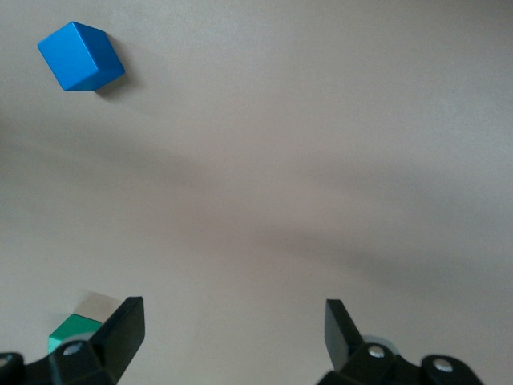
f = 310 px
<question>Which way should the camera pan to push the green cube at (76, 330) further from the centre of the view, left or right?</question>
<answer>Right</answer>
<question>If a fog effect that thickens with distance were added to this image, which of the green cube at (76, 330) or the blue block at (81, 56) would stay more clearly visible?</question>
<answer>The blue block</answer>
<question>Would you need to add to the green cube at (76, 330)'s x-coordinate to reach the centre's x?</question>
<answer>Yes</answer>
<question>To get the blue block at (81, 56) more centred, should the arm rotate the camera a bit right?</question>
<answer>No</answer>
